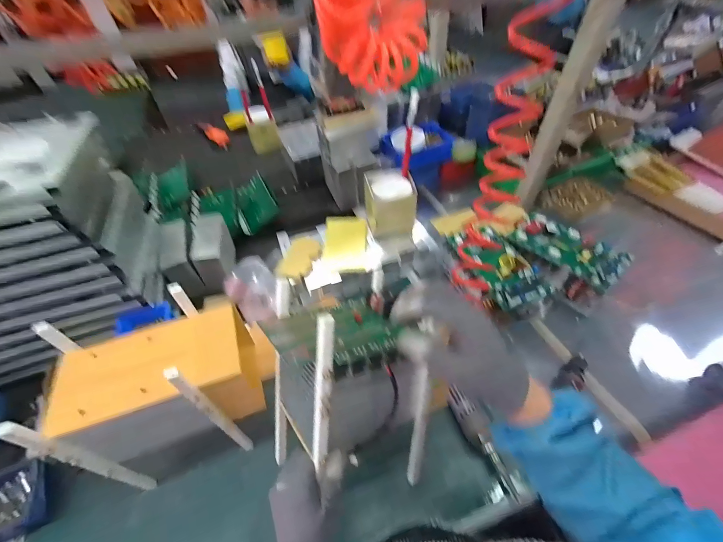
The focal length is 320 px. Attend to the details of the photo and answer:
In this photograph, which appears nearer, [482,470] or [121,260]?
[482,470]

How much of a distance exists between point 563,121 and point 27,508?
1.23 meters

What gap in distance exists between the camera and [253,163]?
1480 mm

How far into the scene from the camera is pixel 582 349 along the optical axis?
673 mm

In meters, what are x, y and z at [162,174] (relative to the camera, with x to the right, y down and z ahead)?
(-0.697, -0.337, 1.135)

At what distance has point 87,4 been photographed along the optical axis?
2.430 ft

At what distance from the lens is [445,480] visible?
1.763 ft

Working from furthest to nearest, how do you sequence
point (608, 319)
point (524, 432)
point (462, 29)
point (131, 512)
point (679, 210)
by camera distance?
point (462, 29), point (679, 210), point (608, 319), point (131, 512), point (524, 432)

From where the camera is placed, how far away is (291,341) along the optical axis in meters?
0.44

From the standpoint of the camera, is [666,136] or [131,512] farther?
[666,136]

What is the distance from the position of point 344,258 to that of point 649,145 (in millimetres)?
1095

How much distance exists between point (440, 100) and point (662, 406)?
1.11m

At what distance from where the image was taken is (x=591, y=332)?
688 mm

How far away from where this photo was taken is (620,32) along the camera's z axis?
175.6 centimetres

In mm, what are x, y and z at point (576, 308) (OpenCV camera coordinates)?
(481, 84, 723)

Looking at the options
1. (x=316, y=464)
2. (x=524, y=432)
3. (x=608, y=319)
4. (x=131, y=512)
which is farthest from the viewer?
(x=608, y=319)

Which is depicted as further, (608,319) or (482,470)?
(608,319)

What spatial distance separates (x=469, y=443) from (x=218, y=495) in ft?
1.38

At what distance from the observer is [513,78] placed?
17.84 inches

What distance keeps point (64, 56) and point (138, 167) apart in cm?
42.5

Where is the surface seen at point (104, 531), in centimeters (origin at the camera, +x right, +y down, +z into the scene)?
(-39.9, 40.3, 50.1)

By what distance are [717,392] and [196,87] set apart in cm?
256.4

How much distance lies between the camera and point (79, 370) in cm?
41.7
